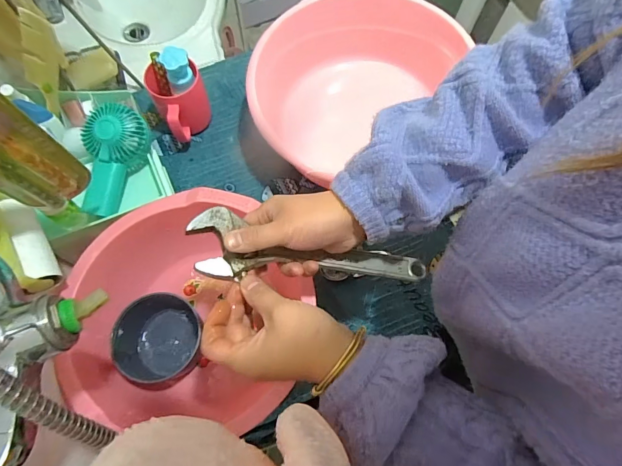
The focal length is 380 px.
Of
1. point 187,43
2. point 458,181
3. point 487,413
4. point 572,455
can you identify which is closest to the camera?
point 572,455

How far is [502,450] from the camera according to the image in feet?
0.783

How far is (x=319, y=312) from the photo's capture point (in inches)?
11.30

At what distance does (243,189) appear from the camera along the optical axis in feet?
1.997

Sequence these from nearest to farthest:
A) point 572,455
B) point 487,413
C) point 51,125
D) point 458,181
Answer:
point 572,455 < point 487,413 < point 458,181 < point 51,125

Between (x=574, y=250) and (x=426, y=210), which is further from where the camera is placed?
(x=426, y=210)

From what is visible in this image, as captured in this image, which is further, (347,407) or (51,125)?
(51,125)

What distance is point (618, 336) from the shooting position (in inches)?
6.47

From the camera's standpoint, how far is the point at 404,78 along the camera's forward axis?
0.704m

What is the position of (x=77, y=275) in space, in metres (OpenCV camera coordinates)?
(-0.274, 0.050, 0.441)

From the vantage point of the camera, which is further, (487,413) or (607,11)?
(487,413)

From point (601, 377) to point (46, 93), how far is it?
673 mm

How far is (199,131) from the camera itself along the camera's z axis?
0.642m

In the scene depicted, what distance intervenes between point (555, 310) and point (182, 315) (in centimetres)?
45.4

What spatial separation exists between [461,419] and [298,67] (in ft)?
1.835

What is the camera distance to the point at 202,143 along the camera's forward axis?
636 millimetres

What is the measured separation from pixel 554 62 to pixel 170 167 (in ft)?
1.756

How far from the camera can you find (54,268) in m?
0.393

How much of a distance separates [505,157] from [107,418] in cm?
44.0

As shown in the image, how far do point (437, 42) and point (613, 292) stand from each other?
528 millimetres

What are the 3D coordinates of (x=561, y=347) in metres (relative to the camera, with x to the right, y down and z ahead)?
(0.126, 0.057, 0.188)

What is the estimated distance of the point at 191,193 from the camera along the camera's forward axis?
0.471m

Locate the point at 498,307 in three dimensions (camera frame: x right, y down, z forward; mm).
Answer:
(129, 51, 258)
